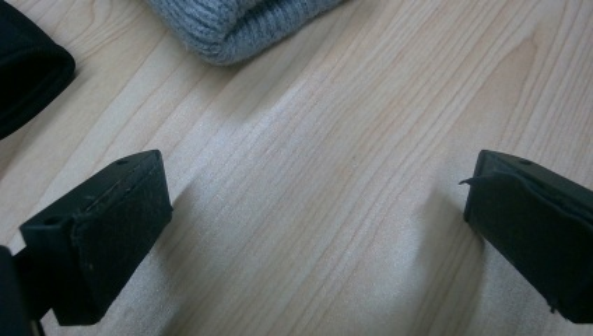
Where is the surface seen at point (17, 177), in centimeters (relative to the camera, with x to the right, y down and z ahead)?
(-9.1, 0.3, 9.9)

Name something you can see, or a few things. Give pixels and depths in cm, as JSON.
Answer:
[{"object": "ribbed grey cuff", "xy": [231, 24], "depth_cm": 9.6}]

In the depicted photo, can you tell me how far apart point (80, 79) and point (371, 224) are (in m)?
0.119

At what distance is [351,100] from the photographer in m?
0.111

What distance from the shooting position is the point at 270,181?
9.9cm

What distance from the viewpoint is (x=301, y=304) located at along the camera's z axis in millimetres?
85

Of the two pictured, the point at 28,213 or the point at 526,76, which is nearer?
the point at 28,213

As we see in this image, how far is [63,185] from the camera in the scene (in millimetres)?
98

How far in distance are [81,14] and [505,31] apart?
0.587 ft

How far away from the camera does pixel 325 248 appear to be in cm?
9.1

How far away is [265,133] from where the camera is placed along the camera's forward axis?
0.346ft

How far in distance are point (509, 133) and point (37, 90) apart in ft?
0.554

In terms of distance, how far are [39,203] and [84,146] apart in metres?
0.022

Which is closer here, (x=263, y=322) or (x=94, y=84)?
(x=263, y=322)

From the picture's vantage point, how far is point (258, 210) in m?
0.095

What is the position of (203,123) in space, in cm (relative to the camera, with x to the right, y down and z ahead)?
(-3.2, -1.5, 10.7)

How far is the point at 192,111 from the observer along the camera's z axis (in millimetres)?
109
